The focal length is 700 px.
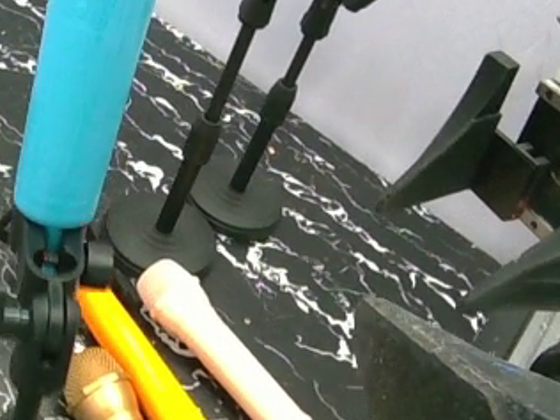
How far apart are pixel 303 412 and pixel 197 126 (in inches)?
9.67

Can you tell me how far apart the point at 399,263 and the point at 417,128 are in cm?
17.8

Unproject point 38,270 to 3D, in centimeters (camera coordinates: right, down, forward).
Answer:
(-8.2, 2.0, 22.6)

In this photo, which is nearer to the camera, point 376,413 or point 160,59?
point 376,413

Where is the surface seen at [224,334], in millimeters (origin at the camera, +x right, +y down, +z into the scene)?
(-45, 98, 548)

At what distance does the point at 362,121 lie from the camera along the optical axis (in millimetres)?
884

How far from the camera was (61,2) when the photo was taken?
8.08 inches

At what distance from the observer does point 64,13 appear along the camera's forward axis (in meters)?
0.21

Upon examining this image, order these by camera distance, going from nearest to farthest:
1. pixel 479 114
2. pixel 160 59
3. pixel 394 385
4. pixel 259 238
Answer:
pixel 394 385 < pixel 479 114 < pixel 259 238 < pixel 160 59

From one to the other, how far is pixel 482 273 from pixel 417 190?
14.24 inches

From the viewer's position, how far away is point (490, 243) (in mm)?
854

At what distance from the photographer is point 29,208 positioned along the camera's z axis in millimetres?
239

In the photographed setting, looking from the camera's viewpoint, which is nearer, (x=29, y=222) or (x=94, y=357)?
(x=29, y=222)

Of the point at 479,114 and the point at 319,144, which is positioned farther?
the point at 319,144

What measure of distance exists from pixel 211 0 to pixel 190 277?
497 millimetres

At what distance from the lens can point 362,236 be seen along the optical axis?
77.3cm

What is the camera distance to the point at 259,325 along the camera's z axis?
2.031ft

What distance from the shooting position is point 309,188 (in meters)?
0.80

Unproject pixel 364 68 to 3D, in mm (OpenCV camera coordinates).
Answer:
(96, -168, 857)

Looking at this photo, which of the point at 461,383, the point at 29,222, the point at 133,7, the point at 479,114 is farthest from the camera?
the point at 479,114

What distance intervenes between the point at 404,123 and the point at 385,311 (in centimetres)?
73.9

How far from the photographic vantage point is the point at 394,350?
13.2 cm
